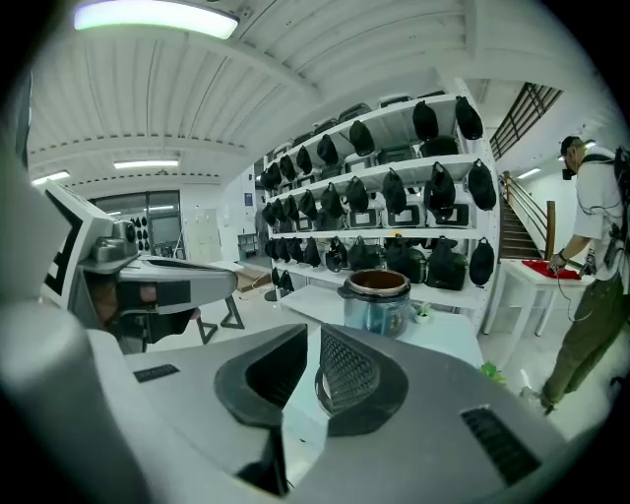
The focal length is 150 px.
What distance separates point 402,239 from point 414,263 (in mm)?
260

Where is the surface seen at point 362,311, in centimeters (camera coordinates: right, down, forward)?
(16.1, 20.0, 45.5)

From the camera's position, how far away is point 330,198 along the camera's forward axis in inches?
40.50

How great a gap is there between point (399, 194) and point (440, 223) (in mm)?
407

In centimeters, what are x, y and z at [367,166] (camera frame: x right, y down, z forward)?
(42.5, -66.0, 104.1)

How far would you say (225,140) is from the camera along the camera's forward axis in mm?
2177

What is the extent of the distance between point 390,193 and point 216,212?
174.32 inches

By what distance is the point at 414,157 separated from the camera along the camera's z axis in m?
0.833

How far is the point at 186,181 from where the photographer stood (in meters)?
3.090

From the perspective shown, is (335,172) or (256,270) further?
(256,270)

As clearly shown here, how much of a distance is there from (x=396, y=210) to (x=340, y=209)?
408mm

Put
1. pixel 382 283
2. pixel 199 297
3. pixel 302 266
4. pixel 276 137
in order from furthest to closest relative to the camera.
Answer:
1. pixel 276 137
2. pixel 302 266
3. pixel 382 283
4. pixel 199 297

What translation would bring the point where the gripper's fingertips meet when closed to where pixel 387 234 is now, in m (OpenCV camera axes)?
(0.484, -0.157, 0.796)

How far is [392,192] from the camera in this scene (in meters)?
0.753

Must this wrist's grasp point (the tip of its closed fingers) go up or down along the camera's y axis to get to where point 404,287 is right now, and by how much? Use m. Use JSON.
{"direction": "down", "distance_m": 0.071}

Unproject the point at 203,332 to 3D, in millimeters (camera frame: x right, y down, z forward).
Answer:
(-1117, 827, 1191)

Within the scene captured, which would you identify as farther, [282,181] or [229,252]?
[229,252]

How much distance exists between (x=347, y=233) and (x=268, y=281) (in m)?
2.330

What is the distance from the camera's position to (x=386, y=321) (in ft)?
1.374

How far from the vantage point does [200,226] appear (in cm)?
333.1

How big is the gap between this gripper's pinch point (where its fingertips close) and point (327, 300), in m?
1.770

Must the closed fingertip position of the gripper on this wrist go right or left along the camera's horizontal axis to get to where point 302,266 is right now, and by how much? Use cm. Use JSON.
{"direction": "left", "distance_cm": 11.1}

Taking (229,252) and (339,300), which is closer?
(339,300)

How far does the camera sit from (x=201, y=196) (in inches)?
137.20

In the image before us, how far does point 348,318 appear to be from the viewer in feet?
1.693

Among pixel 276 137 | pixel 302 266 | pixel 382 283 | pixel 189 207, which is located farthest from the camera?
pixel 189 207

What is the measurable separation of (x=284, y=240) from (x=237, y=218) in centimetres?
354.7
